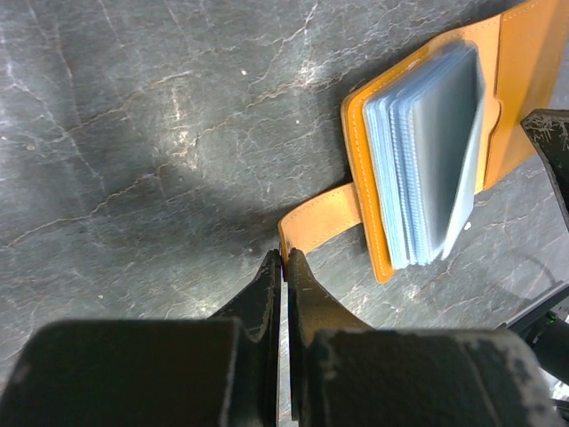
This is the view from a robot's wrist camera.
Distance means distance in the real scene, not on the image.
The spot at pixel (111, 44) from the spot at pixel (98, 144), distance? Answer in a sentence.
Answer: The vector from the spot at pixel (111, 44) to the spot at pixel (98, 144) has a length of 2.8 centimetres.
The spot at pixel (159, 152) from the spot at pixel (324, 150), distance? Answer in a sentence.
Answer: The vector from the spot at pixel (159, 152) to the spot at pixel (324, 150) has a length of 6.8 centimetres.
The spot at pixel (264, 223) from the spot at pixel (426, 180), distance? Answer in a sentence.
Answer: The vector from the spot at pixel (264, 223) to the spot at pixel (426, 180) has a length of 7.1 centimetres.
What depth does the camera see the spot at pixel (111, 44) at? Answer in a sentence.
Answer: From the viewpoint of this photo, the spot at pixel (111, 44) is 9.6 centimetres away.
How far is the spot at pixel (98, 144) from where the picture was taken? Answer in a sentence.
Answer: Looking through the camera, the spot at pixel (98, 144) is about 10.3 centimetres away.
How much distance separates the camera from the spot at pixel (159, 152)? Answer in a sentence.
Answer: The spot at pixel (159, 152) appears at a camera distance of 11.3 centimetres.
